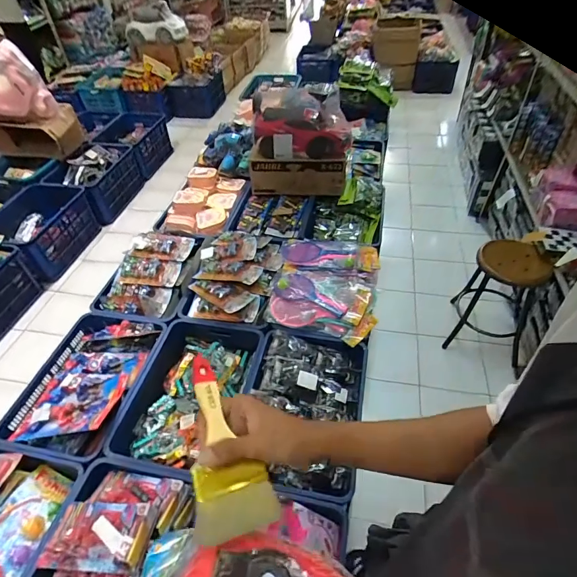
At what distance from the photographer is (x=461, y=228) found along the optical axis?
2.36 meters

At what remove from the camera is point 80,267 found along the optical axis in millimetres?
2379

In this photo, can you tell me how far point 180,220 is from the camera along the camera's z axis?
2.10 meters

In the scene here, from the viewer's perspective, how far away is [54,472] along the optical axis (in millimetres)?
1266

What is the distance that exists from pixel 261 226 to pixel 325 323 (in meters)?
0.81

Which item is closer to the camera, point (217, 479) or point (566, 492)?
point (566, 492)

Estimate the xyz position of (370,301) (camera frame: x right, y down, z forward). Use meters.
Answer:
(0.333, 0.052, 1.570)

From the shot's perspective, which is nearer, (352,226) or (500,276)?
(500,276)

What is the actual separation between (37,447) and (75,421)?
14.1 centimetres

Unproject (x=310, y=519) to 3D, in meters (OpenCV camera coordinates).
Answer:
(0.064, 0.667, 1.108)

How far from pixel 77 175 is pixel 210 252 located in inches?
50.09

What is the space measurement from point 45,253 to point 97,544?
1802 mm

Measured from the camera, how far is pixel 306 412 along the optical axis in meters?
1.30

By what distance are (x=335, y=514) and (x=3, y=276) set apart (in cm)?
196.1

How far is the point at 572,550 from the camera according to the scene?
21.5cm

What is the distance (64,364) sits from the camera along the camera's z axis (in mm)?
1563

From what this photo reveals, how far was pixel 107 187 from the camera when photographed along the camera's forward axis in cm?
246.9

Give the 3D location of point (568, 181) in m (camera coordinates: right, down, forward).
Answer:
(1.119, -0.428, 1.556)

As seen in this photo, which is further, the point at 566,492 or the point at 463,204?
the point at 463,204

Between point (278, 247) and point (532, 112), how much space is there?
136.3cm

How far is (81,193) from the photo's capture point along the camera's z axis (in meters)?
2.41

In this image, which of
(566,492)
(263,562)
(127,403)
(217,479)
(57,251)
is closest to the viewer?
(566,492)

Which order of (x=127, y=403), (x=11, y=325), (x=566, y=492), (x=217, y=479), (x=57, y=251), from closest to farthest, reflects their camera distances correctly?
(x=566, y=492) < (x=217, y=479) < (x=127, y=403) < (x=11, y=325) < (x=57, y=251)
